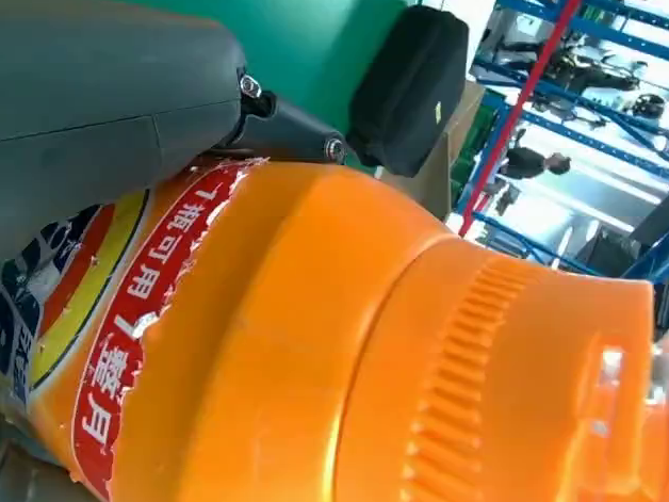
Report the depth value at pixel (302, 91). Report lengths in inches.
Maybe 21.4 in.

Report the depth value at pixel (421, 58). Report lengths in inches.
Maybe 24.9 in.

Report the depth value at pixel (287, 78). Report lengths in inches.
Maybe 19.7 in.

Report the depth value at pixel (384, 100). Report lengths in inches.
Maybe 25.2 in.

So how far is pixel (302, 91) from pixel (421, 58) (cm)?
It comes to 19.5 cm.

